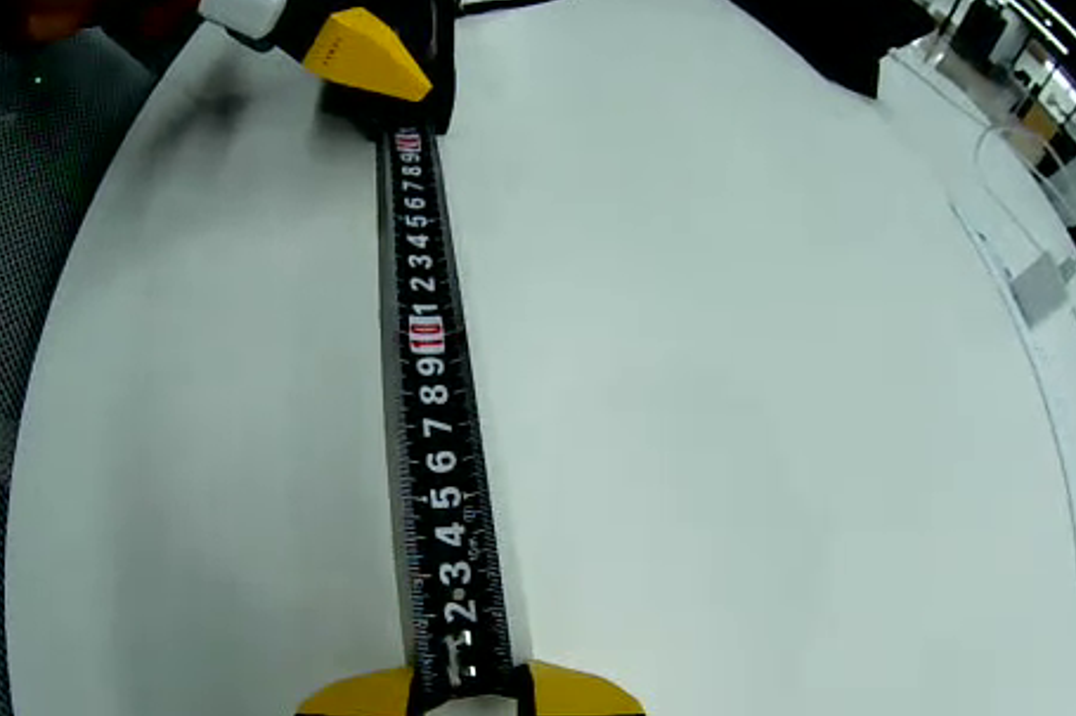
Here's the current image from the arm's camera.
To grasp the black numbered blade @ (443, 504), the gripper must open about 2.2 cm.
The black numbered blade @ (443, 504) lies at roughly 11.9 cm from the camera.
